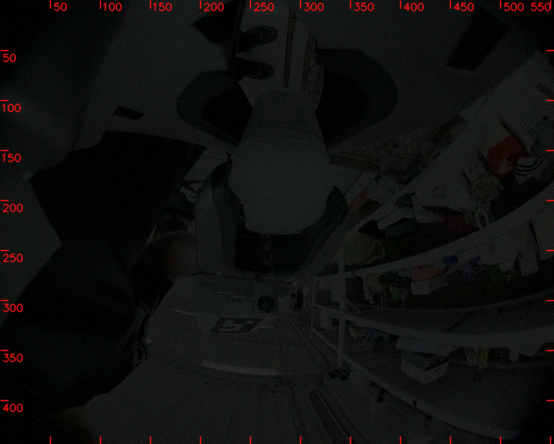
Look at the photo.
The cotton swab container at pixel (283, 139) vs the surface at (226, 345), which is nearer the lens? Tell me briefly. That would be the cotton swab container at pixel (283, 139).
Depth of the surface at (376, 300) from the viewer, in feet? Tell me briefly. Approximately 4.3 feet.
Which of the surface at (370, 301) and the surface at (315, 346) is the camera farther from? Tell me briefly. My answer is the surface at (315, 346).
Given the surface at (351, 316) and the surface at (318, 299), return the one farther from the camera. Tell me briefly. the surface at (318, 299)
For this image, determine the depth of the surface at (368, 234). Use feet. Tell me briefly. About 3.8 feet from the camera.
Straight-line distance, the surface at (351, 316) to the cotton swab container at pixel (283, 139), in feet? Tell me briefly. Around 4.8 feet, point to point.
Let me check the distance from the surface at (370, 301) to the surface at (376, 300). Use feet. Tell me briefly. Roughly 1.9 feet in a straight line.
